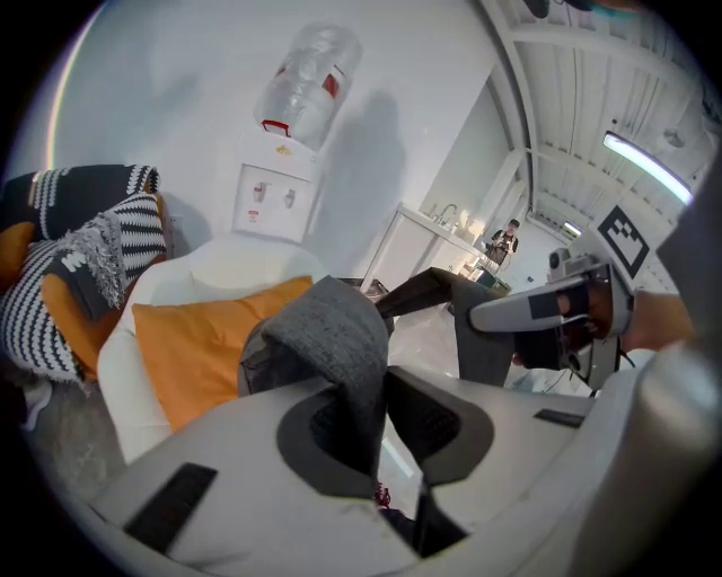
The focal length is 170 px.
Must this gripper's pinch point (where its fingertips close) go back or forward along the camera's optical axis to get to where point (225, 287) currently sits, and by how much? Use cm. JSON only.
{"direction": "forward", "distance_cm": 29.2}

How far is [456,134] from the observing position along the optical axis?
3.400ft

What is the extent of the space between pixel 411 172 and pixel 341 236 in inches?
26.82

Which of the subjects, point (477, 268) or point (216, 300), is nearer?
point (216, 300)

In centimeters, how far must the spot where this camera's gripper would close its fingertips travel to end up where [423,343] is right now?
129.8

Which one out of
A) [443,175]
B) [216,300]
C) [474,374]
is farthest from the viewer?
[443,175]

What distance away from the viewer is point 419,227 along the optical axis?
3.655 feet

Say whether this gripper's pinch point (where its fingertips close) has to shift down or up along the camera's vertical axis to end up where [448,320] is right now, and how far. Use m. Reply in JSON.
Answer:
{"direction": "down", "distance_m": 0.364}

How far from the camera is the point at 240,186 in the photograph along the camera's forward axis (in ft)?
1.358

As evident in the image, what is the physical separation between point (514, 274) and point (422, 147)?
15.889 ft

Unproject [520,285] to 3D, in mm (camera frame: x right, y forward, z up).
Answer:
(4259, 3948, -66)

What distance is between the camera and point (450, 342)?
144.7cm

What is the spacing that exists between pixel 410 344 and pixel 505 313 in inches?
46.08

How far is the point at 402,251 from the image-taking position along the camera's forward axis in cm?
123.3

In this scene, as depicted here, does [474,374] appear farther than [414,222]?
No

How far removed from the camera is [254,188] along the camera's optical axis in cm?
44.6

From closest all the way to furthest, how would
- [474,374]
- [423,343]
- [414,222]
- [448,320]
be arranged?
[474,374]
[414,222]
[423,343]
[448,320]

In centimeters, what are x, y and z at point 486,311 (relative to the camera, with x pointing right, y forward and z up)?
(9.8, 12.7, -2.4)

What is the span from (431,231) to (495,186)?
225.1 cm

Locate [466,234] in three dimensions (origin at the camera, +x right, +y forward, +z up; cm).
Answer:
(156.2, 253.3, 79.7)

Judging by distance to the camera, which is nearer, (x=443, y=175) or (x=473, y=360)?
(x=473, y=360)

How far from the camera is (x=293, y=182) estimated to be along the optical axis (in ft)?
1.653

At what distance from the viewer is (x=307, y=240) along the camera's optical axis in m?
0.993

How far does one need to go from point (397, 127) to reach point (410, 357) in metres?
1.473

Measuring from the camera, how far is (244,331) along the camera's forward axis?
328mm

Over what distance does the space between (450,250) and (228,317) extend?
122.1 cm

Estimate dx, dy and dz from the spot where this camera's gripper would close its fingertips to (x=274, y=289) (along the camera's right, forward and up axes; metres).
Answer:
(-0.301, 0.368, 0.036)
